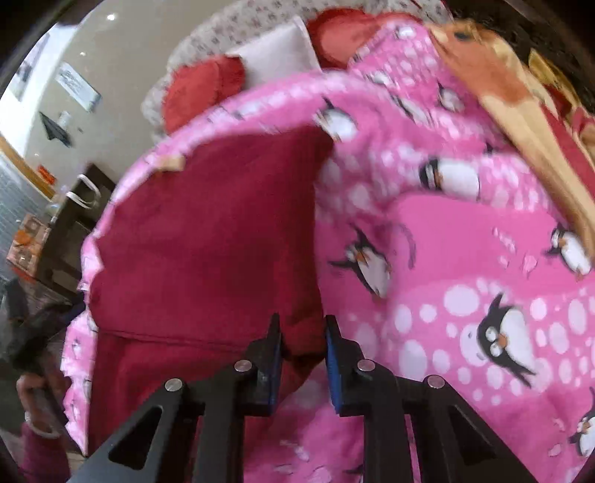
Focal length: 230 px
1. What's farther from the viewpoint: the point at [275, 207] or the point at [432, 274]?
the point at [275, 207]
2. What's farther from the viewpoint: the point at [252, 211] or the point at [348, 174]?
the point at [348, 174]
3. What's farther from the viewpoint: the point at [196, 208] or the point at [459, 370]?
the point at [196, 208]
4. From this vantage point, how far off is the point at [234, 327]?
13.5 cm
